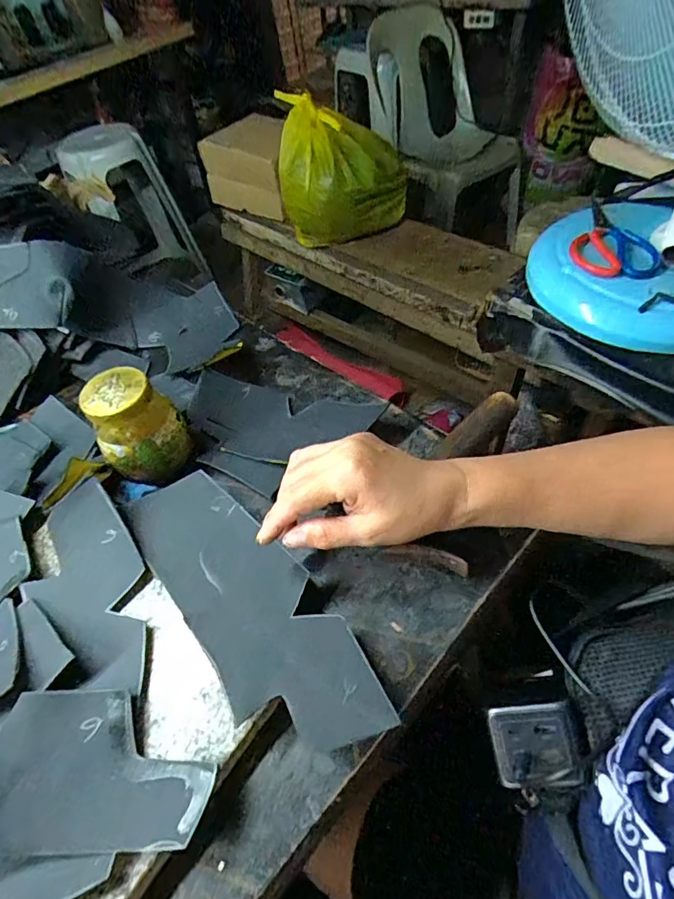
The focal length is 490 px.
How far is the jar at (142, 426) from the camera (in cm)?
41.4
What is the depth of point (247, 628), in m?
0.32
